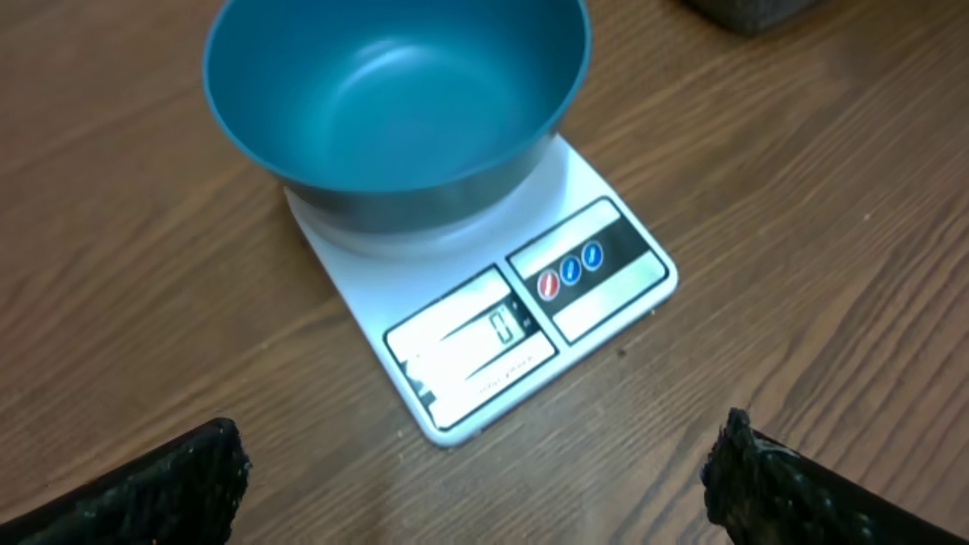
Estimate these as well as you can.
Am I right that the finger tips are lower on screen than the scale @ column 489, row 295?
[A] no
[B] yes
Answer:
B
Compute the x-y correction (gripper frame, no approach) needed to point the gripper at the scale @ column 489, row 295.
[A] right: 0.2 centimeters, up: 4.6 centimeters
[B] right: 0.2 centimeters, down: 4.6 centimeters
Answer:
B
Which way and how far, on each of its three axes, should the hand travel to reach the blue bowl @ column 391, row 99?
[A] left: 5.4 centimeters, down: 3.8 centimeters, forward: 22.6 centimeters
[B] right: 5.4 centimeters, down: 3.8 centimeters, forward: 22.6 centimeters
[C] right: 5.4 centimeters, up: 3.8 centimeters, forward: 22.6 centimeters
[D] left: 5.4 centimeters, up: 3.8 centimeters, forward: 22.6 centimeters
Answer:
D
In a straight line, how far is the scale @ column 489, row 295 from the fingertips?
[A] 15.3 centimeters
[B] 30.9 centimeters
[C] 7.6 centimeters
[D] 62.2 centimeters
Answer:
A
